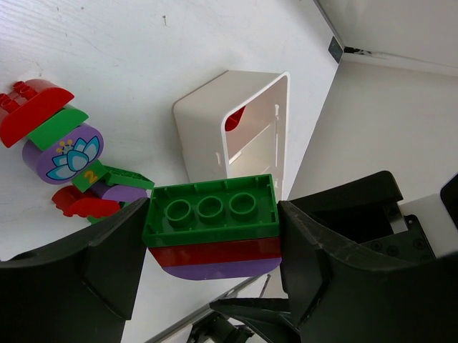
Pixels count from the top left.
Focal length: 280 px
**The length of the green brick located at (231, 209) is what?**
6.1 centimetres

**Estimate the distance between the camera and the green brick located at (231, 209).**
12.9 centimetres

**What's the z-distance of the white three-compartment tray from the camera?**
33.3 centimetres

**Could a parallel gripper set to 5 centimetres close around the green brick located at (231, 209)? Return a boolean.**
true

